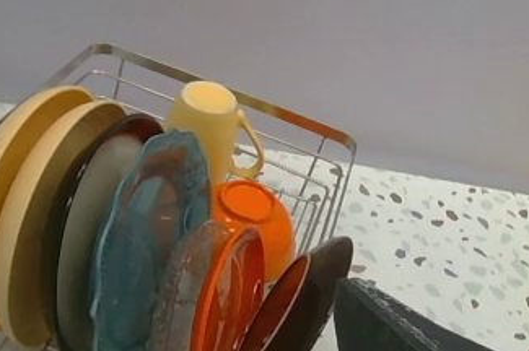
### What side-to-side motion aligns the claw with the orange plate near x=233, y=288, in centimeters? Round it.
Right 5 centimeters

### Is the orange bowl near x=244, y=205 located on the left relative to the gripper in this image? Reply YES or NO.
NO

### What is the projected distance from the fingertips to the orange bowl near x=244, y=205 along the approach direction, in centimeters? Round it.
30 centimeters

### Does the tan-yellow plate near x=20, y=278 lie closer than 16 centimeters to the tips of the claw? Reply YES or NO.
NO

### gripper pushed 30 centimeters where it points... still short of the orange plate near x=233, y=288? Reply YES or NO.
NO

